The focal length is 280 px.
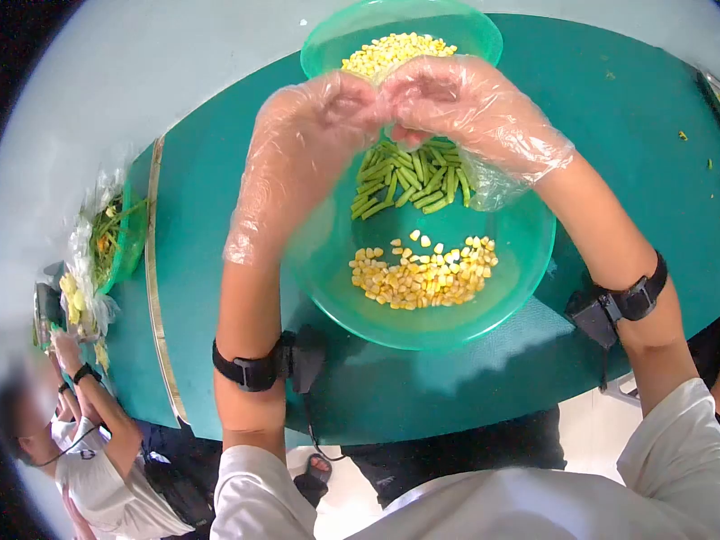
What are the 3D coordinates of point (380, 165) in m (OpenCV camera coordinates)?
(0.020, -0.115, 0.290)

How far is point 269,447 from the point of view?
244 mm

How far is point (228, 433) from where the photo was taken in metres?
0.23

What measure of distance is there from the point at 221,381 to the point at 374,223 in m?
0.22

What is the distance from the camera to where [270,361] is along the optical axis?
22.7cm

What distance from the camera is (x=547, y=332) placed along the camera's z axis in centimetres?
24.7

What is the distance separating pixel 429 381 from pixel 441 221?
17.1cm

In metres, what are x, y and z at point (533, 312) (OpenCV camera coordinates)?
(0.184, 0.045, 0.252)

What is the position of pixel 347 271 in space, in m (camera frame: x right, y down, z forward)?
(-0.013, 0.001, 0.282)

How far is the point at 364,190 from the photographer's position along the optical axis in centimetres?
29.7

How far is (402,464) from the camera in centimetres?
36.9

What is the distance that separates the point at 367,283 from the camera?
27.7cm

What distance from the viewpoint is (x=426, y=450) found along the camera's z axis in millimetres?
359

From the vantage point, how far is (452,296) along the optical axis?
0.843 feet

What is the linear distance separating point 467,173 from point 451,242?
96 millimetres
